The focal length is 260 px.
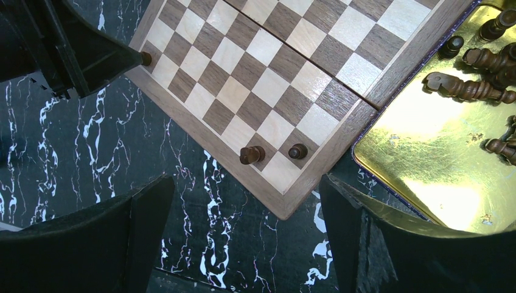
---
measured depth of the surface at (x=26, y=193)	470 millimeters.
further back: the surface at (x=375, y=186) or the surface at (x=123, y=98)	The surface at (x=123, y=98).
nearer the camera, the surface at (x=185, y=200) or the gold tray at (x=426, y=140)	The gold tray at (x=426, y=140).
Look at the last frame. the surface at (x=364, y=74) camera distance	238 millimeters.
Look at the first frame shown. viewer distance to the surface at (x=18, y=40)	196 millimeters.
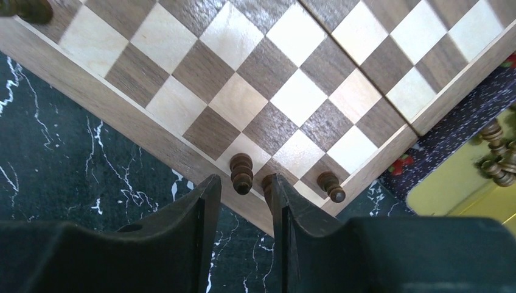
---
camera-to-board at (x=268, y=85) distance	182 millimeters.
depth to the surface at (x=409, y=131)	205 millimeters.
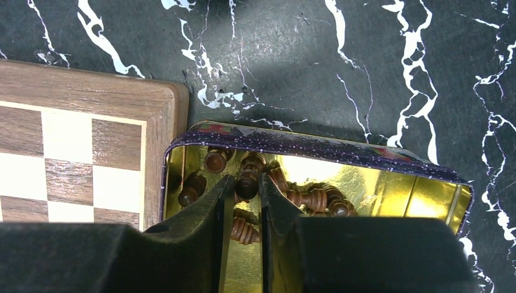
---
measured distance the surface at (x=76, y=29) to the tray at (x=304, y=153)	166 millimeters.
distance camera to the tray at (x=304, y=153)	138 millimeters.
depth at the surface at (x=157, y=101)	157 millimeters.
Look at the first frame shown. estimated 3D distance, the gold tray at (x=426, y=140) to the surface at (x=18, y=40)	345 millimeters.
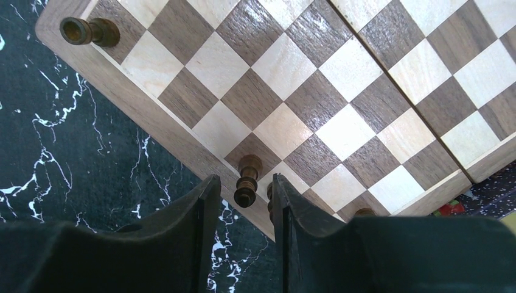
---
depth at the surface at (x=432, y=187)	193 millimeters.
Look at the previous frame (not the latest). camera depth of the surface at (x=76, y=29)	169 millimeters.
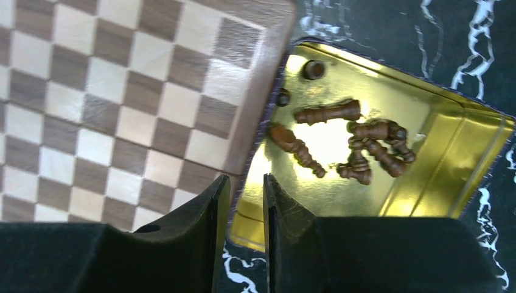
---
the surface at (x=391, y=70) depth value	223 millimeters.
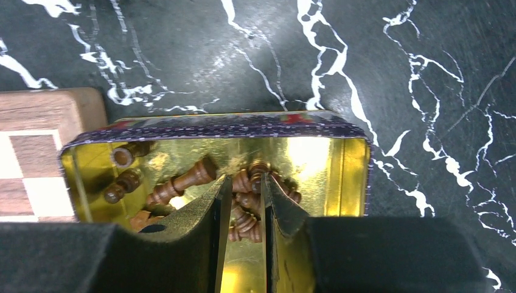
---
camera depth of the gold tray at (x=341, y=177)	195 millimeters.
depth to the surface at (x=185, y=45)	173 millimeters.
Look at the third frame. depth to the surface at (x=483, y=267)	220 millimeters.
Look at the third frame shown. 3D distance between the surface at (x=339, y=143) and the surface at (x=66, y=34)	191 millimeters.
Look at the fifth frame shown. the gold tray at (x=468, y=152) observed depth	216 millimeters.
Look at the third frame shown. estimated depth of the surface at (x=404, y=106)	184 millimeters.
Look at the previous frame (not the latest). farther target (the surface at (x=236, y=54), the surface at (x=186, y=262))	The surface at (x=236, y=54).
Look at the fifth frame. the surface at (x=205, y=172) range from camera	230 millimeters.
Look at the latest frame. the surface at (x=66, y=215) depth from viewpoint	187 millimeters.
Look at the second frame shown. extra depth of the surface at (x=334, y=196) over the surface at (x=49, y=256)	157 millimeters.
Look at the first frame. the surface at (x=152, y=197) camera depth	120 millimeters.
